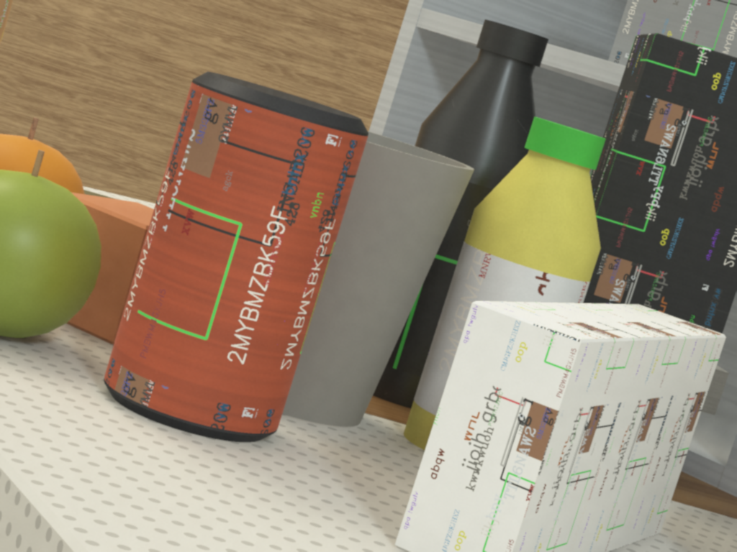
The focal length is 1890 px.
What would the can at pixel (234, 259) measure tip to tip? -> 12.5 centimetres
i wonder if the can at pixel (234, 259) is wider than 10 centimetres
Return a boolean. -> false
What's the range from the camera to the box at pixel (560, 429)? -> 58.2 centimetres
